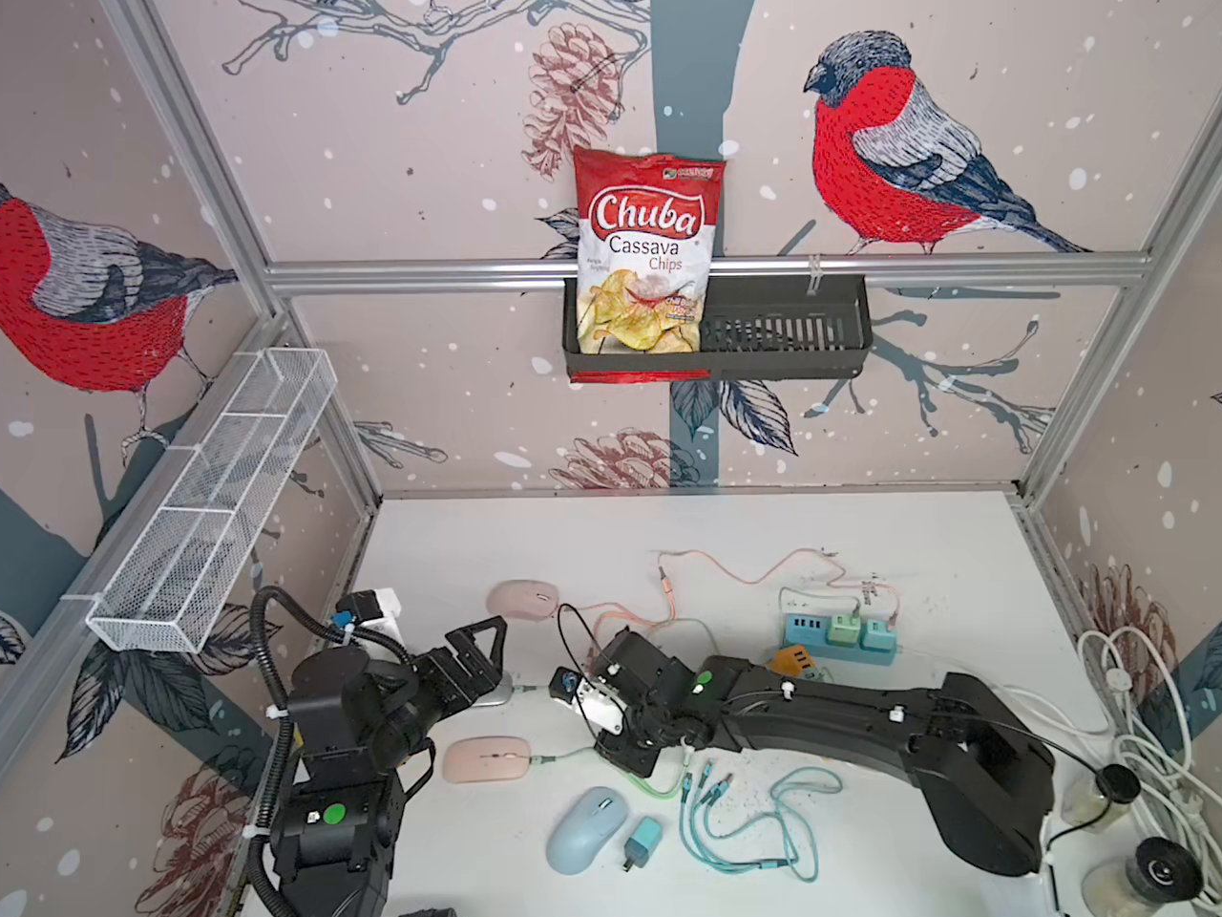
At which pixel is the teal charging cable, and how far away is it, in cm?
(763, 843), 85.1 cm
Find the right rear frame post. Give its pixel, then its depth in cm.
(1063, 421), 114.3 cm
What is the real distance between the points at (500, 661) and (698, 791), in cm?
35.8
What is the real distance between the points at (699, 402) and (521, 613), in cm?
45.1
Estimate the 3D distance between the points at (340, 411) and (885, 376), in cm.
88.3
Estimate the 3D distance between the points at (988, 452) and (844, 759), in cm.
86.1
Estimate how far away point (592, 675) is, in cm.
69.7
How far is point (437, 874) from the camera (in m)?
0.903
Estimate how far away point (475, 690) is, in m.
0.654
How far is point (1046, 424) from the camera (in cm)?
117.7
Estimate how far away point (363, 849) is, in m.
0.500
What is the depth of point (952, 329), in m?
1.045
